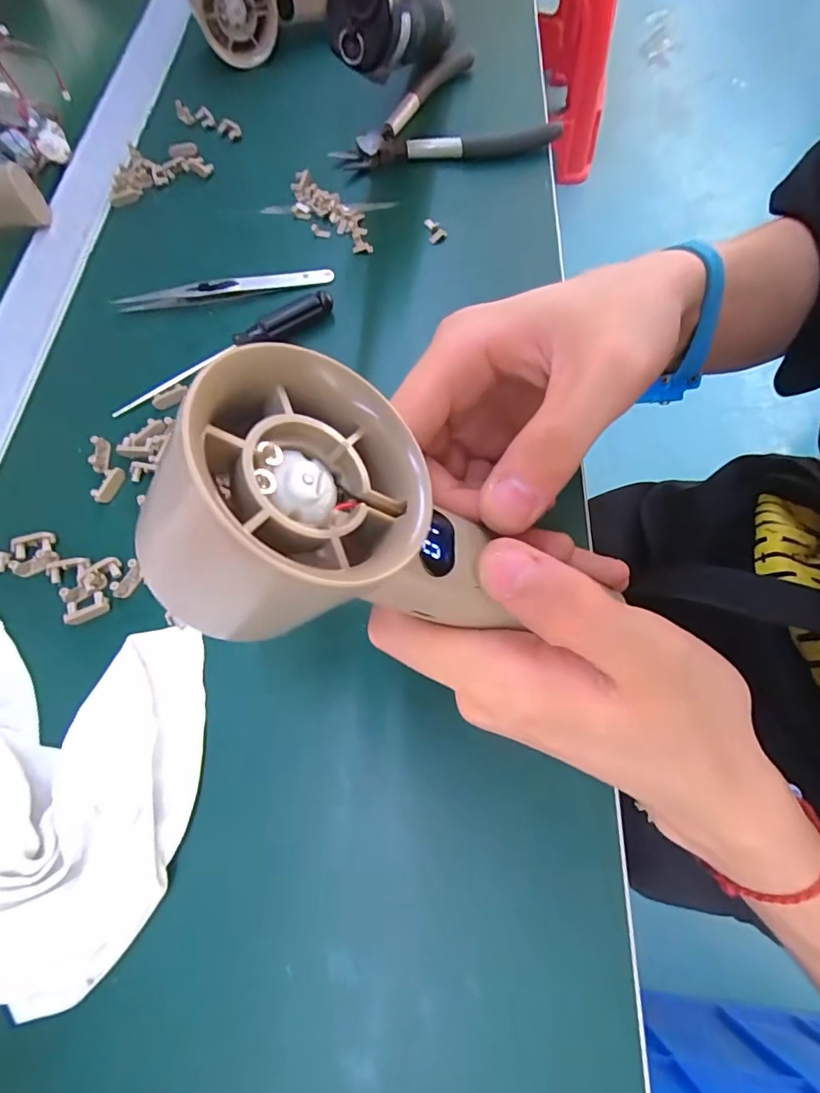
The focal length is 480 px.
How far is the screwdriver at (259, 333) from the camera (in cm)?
26.5
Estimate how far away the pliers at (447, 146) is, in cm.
33.9
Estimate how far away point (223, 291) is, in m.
0.28
